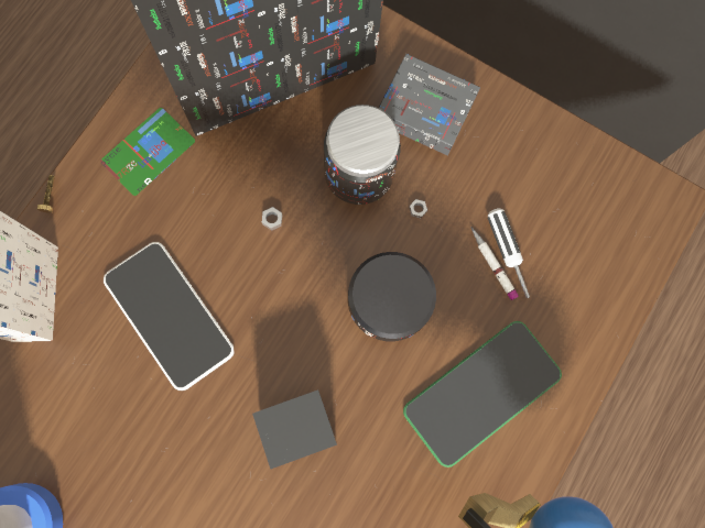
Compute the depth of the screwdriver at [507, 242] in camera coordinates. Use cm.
about 72.9 cm
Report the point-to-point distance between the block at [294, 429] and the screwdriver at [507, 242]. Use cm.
about 28.0 cm
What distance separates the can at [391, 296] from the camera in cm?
about 69.8 cm
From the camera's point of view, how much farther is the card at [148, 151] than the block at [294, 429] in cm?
about 12.1 cm
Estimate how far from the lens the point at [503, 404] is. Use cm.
about 70.7 cm
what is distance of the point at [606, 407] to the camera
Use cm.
about 142.8 cm
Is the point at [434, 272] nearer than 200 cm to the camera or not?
yes
